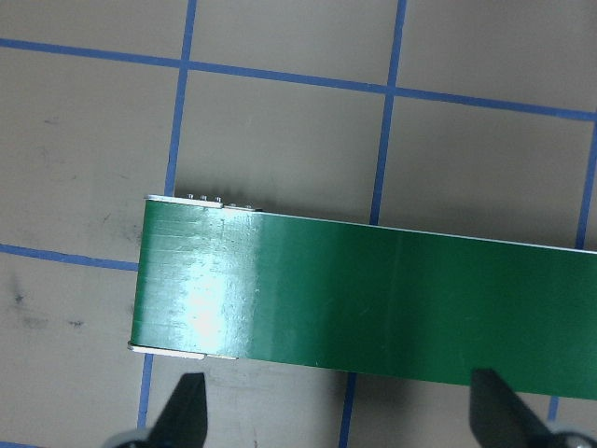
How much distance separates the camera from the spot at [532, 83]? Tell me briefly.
The spot at [532, 83] sits about 19.8 inches away.
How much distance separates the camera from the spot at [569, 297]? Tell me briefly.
The spot at [569, 297] sits about 17.1 inches away.
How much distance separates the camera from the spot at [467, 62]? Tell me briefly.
The spot at [467, 62] sits about 19.8 inches away.
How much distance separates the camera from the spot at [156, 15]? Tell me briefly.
The spot at [156, 15] sits about 19.8 inches away.
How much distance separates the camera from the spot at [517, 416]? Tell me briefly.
The spot at [517, 416] sits about 4.5 inches away.
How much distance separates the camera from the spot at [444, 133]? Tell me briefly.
The spot at [444, 133] sits about 19.9 inches away.
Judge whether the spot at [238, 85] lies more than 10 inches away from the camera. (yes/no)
yes
